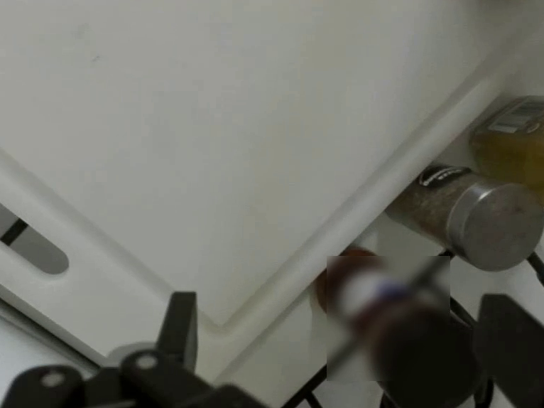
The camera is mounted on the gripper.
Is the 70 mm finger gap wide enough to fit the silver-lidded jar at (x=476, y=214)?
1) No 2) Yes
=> 2) Yes
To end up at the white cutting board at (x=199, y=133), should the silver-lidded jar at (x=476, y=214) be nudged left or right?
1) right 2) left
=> 2) left
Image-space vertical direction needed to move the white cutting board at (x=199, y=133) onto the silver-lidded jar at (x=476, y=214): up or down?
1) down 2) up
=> 1) down
